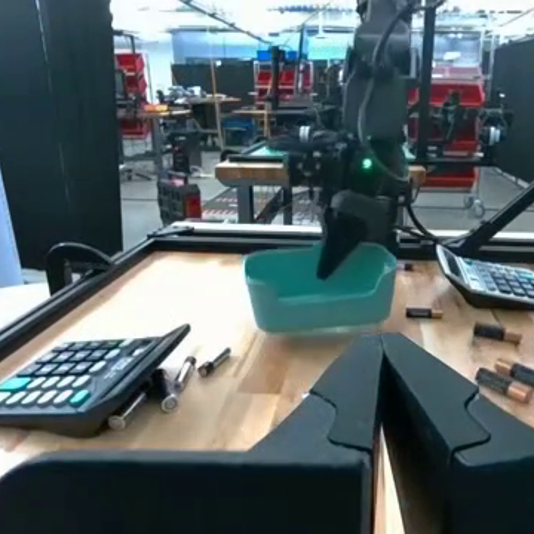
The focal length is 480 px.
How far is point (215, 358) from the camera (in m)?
0.452
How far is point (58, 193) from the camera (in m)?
2.615
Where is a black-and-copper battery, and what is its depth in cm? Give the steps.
Position in the image: (493, 380)
Opposite edges: (476, 374), (529, 396)
Apparent span = √((529 - 476)² + (396 - 374)²) = 57 px
Physical span ≈ 4.8 cm
Distance from the camera = focal length × physical span / apparent span = 480 × 4.8 / 57 = 40.4 cm
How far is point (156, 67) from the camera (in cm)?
464.2
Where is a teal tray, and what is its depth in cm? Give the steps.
Position in the image: (301, 303)
Opposite edges: (250, 294), (393, 280)
Apparent span = √((393 - 250)² + (294 - 280)²) = 144 px
Physical span ≈ 14.6 cm
Distance from the camera = focal length × physical span / apparent span = 480 × 14.6 / 144 = 48.7 cm
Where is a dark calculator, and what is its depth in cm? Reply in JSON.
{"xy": [493, 284], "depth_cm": 59.1}
